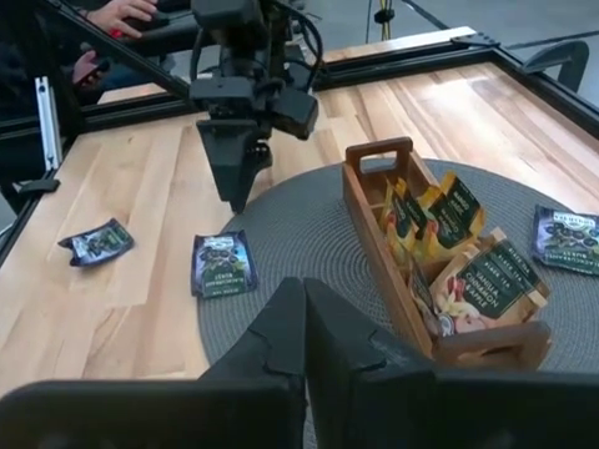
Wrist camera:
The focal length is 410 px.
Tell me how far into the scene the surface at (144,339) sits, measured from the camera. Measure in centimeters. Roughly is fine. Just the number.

35

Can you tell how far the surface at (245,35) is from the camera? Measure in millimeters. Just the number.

395

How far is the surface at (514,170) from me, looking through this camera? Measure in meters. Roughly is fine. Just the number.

0.48

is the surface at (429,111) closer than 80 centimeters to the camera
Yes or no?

yes

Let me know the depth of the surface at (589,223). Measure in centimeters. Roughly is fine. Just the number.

39

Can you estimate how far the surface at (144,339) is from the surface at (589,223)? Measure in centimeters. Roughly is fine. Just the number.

42

